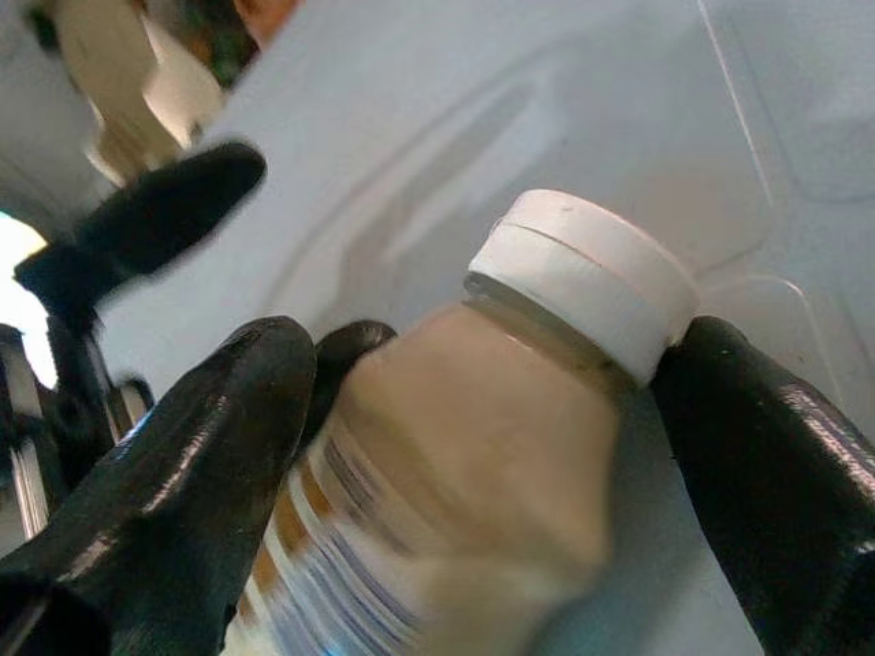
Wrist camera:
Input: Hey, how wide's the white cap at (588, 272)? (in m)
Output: 0.018 m
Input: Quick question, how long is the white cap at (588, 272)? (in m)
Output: 0.035 m
